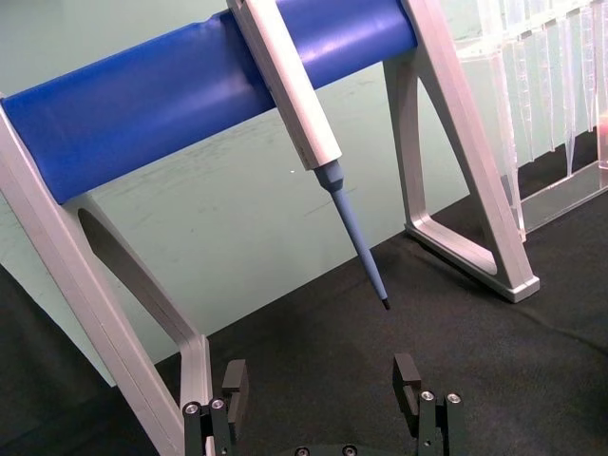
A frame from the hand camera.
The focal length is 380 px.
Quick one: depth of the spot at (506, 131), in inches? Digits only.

12.8

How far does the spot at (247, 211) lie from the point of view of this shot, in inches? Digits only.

28.4

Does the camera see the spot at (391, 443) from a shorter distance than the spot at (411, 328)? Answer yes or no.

yes

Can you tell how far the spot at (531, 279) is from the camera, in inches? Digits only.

11.7

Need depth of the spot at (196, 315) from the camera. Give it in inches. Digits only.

30.1

